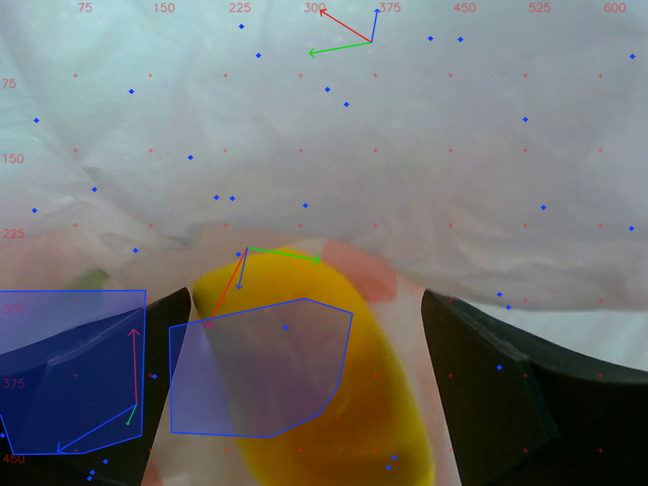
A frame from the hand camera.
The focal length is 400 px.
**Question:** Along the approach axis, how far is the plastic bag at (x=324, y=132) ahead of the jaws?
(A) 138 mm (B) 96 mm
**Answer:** (B)

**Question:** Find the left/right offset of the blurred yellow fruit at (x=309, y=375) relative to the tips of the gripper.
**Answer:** right: 2 mm

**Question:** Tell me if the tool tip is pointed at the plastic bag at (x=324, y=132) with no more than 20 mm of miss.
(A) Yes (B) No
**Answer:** (A)

